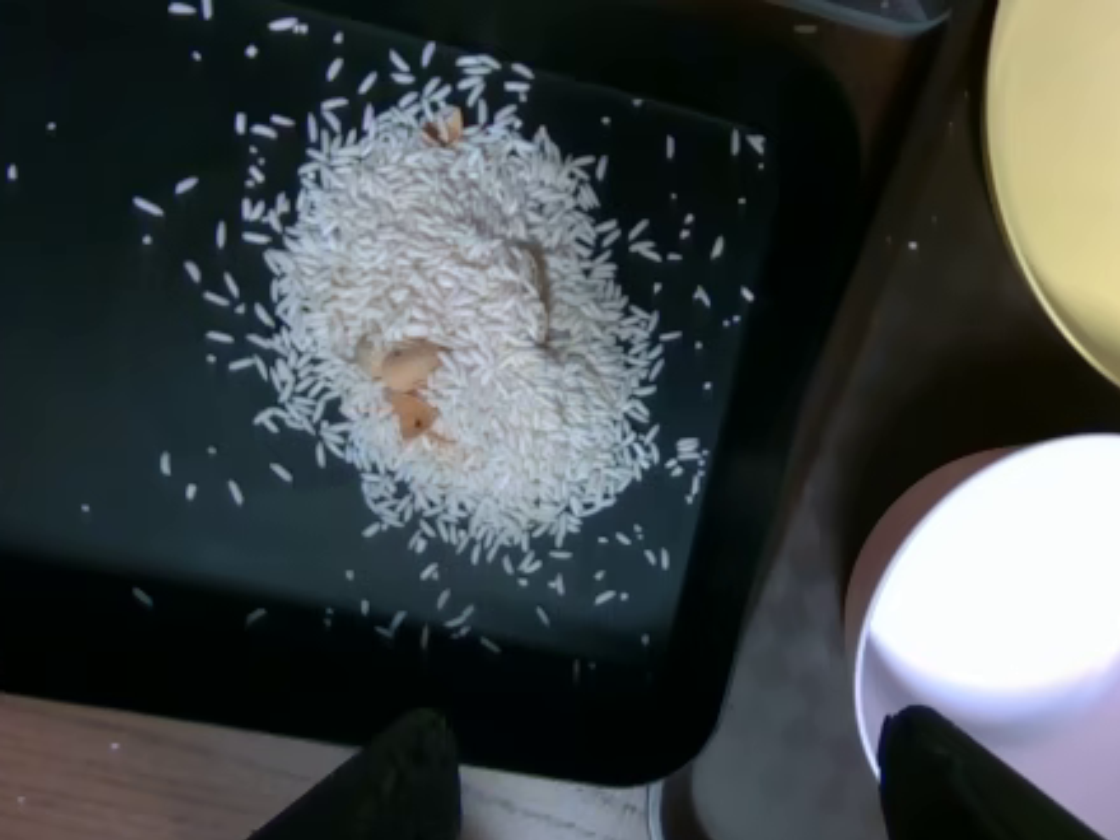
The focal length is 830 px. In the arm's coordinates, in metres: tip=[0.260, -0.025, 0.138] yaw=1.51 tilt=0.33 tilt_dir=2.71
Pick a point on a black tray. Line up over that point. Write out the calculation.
Black tray: pixel (42, 357)
Where the gripper would land: (599, 500)
Gap right in the picture ≈ -0.147 m
Gap up in the picture ≈ 0.040 m
Picture right, in the arm's axes = (cos(yaw), sin(yaw)) = (cos(1.51), sin(1.51)) = (0.061, 0.998)
Picture up, in the arm's axes = (-sin(yaw), cos(yaw)) = (-0.998, 0.061)
Move = gap right · picture right + gap up · picture up = -0.147 · (0.061, 0.998) + 0.040 · (-0.998, 0.061) = (-0.049, -0.144) m
Goal = tip + move = (0.260, -0.025) + (-0.049, -0.144) = (0.211, -0.169) m
Length of the move = √((-0.049)² + (-0.144)²) = 0.152 m
Lined up before moving (within 0.02 m)? 0.152 ≥ 0.02, so no
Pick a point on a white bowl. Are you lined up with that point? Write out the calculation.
White bowl: pixel (1067, 607)
Where the gripper would land: (599, 500)
Gap right in the picture ≈ 0.145 m
Gap up in the picture ≈ -0.035 m
Picture right, in the arm's axes = (cos(yaw), sin(yaw)) = (cos(1.51), sin(1.51)) = (0.061, 0.998)
Picture up, in the arm's axes = (-sin(yaw), cos(yaw)) = (-0.998, 0.061)
Move = gap right · picture right + gap up · picture up = 0.145 · (0.061, 0.998) + (-0.035) · (-0.998, 0.061) = (0.044, 0.143) m
Goal = tip + move = (0.260, -0.025) + (0.044, 0.143) = (0.304, 0.118) m
Length of the move = √(0.044² + 0.143²) = 0.150 m
Lined up (within 0.02 m)? 0.150 ≥ 0.02, so no
